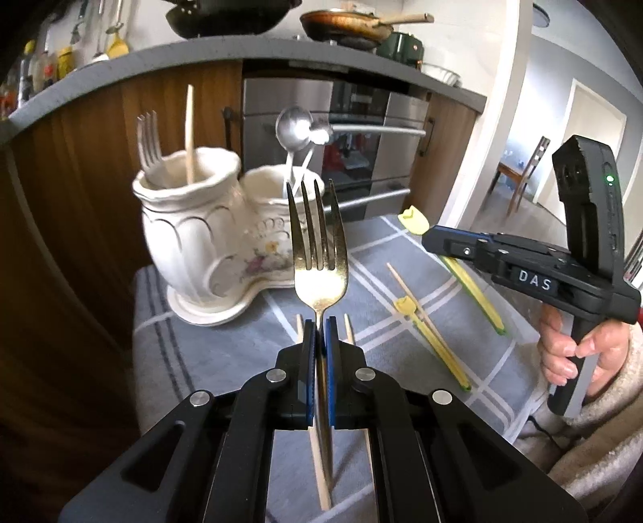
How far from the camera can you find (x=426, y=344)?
0.816ft

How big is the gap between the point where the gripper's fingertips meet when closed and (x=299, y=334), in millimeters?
119

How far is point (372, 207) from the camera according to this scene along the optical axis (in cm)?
79.3

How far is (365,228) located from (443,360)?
234 mm

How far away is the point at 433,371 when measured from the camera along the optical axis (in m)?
0.22

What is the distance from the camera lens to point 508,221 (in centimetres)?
173.9

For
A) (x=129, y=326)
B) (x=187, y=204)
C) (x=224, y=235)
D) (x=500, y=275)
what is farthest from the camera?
(x=129, y=326)

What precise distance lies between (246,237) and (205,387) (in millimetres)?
140

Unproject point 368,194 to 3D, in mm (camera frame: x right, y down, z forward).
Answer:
(148, -227, 752)

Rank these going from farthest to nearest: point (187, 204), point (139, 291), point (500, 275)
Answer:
point (139, 291) > point (187, 204) > point (500, 275)

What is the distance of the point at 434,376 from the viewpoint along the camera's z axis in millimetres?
220

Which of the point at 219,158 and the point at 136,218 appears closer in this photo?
the point at 219,158

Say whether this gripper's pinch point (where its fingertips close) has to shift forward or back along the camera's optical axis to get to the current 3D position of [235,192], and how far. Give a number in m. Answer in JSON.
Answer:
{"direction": "forward", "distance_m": 0.043}

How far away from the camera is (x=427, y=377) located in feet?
0.72

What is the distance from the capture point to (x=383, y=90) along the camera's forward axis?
514 mm

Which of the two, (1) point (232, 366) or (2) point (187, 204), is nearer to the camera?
(2) point (187, 204)

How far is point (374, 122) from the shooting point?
572 mm

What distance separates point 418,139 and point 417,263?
590 millimetres

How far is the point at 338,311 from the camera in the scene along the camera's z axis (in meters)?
0.27

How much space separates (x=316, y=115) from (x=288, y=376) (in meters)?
0.54

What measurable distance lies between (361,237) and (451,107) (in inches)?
29.90

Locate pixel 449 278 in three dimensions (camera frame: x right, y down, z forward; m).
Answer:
(0.187, 0.018, 0.330)

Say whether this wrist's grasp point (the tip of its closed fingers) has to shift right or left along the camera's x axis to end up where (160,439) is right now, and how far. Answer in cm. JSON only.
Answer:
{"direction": "left", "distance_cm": 4.5}

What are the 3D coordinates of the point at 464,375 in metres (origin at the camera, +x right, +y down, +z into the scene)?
(0.150, 0.116, 0.210)

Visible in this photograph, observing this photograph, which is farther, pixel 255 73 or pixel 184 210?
pixel 255 73

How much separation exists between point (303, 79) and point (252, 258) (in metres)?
0.41

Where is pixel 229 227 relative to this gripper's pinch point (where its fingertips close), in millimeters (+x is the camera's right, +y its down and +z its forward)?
(-67, -62, 40)
